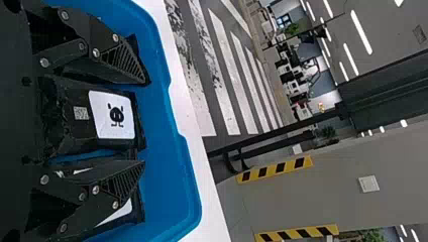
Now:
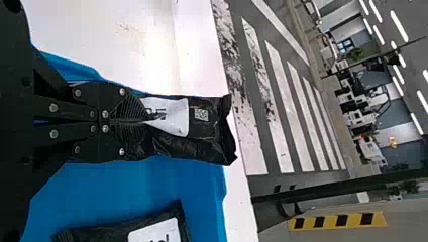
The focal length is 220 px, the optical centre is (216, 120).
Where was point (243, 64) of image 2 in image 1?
[187, 30]
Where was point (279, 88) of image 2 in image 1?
[223, 57]
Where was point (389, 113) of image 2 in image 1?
[319, 83]
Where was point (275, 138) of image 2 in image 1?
[221, 104]
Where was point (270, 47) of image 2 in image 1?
[213, 16]
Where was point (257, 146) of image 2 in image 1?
[205, 110]
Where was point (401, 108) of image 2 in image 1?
[328, 78]
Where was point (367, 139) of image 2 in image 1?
[302, 106]
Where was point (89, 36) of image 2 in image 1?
out of view
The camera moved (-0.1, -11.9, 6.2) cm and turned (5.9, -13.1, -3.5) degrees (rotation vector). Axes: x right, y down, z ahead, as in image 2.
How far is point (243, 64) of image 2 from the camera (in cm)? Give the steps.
In image 1: (187, 30)
Lens distortion: small
Corrected for the turn = (187, 30) rotated by (-5.9, 13.1, 3.5) degrees = (242, 56)
Disparity in y = 56 - 64 = -8 px, too small to triangulate
Depth: about 267.9 cm
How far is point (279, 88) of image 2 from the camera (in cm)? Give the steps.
In image 1: (223, 57)
Lens distortion: small
Corrected for the turn = (223, 57) rotated by (-5.9, 13.1, 3.5) degrees = (277, 81)
Disparity in y = 81 - 88 = -7 px, too small to triangulate
Depth: about 344.1 cm
